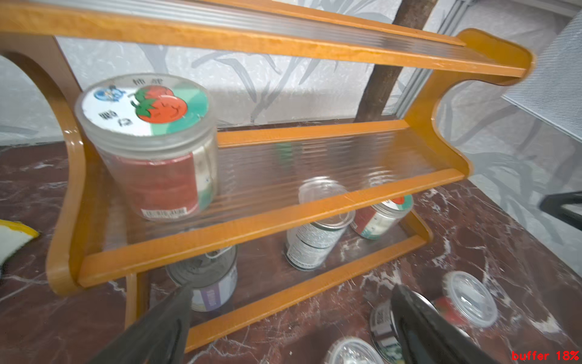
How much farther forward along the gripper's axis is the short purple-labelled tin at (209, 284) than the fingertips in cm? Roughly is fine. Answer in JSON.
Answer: {"value_cm": 8}
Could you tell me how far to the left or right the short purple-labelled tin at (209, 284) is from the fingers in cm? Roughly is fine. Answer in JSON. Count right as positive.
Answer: {"right_cm": -8}
